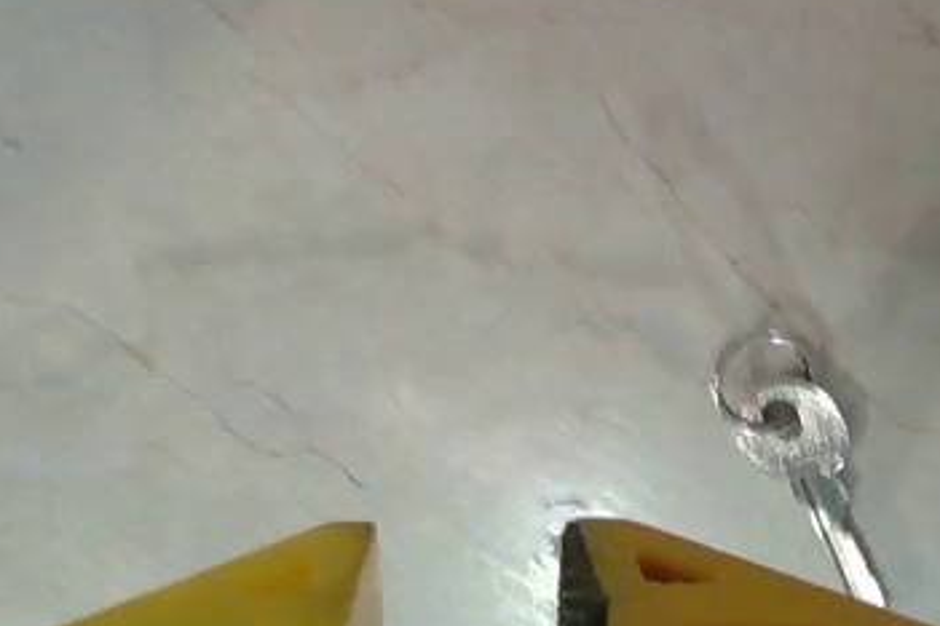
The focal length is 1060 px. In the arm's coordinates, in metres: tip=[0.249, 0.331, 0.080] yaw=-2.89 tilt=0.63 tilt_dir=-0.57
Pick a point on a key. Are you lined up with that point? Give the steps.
Key: at (796, 442)
Where the gripper would land if it went straight down: (680, 414)
Error right in the picture ≈ 0.017 m
Error up in the picture ≈ -0.002 m
Picture right, in the arm's axes = (cos(yaw), sin(yaw)) = (cos(-2.89), sin(-2.89)) = (-0.969, -0.249)
Picture up, in the arm's axes = (-sin(yaw), cos(yaw)) = (0.249, -0.969)
Move = error right × picture right + error up × picture up = 0.017 × (-0.969, -0.249) + (-0.002) × (0.249, -0.969) = (-0.017, -0.002) m
Target = tip + move = (0.249, 0.331) + (-0.017, -0.002) = (0.232, 0.329) m
Length of the move = √((-0.017)² + (-0.002)²) = 0.017 m
Lined up (within 0.02 m)? 0.017 < 0.02, so yes
